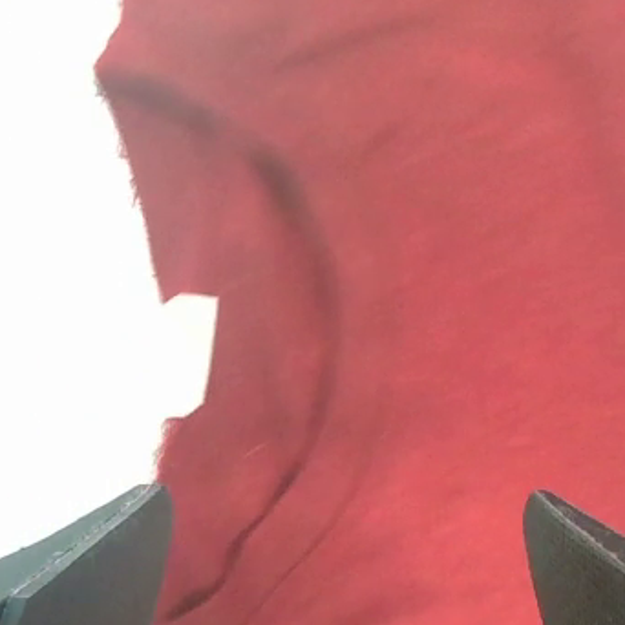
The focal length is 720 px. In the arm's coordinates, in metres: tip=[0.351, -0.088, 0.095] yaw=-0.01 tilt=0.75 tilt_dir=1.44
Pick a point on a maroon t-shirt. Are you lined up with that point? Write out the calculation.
Maroon t-shirt: pixel (594, 240)
Going straight down, the gripper lands at: (316, 444)
Offset right in the image ≈ 0.087 m
Offset up in the image ≈ 0.064 m
Image right, in the arm's axes = (cos(yaw), sin(yaw)) = (cos(-0.01), sin(-0.01)) = (1.000, -0.010)
Image up, in the arm's axes = (-sin(yaw), cos(yaw)) = (0.010, 1.000)
Move = offset right × image right + offset up × image up = 0.087 × (1.000, -0.010) + 0.064 × (0.010, 1.000) = (0.088, 0.063) m
Target = tip + move = (0.351, -0.088) + (0.088, 0.063) = (0.439, -0.025) m
Length of the move = √(0.088² + 0.063²) = 0.108 m
Lined up (within 0.02 m)? 0.108 ≥ 0.02, so no
